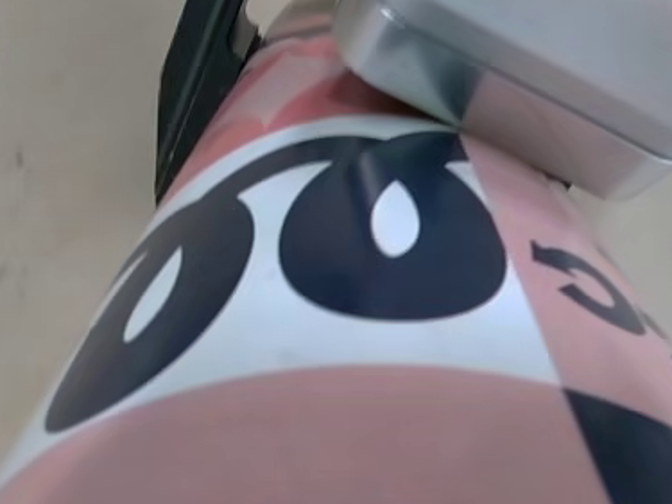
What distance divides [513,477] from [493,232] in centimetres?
2.9

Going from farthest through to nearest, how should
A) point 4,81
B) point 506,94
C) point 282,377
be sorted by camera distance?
point 4,81 → point 506,94 → point 282,377

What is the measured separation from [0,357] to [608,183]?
130 millimetres

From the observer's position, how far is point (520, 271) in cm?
6.4

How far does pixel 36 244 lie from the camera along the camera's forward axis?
15.7cm

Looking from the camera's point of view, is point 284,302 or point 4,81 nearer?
point 284,302

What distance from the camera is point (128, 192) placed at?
16.7 centimetres

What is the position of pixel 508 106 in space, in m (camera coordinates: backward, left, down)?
(-0.079, -0.019, -0.016)

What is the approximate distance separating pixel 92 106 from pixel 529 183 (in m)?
0.119

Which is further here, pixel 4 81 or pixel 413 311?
pixel 4 81

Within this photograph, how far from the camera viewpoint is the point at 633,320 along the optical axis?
2.64 inches

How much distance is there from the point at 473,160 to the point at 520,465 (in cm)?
4.2

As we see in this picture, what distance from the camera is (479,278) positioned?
6.2 centimetres

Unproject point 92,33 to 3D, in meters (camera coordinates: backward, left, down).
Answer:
(-0.167, 0.058, -0.052)

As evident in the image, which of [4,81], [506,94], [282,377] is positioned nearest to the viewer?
[282,377]

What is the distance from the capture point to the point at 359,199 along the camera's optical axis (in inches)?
2.83

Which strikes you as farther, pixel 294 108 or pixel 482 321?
pixel 294 108

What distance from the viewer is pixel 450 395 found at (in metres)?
0.050

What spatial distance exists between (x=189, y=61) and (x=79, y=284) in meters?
0.058

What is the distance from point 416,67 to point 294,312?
3.4 centimetres

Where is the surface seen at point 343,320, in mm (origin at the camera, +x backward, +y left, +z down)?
(-58, -1, 6)

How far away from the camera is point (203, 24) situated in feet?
0.455

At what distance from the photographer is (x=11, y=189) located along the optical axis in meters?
0.156
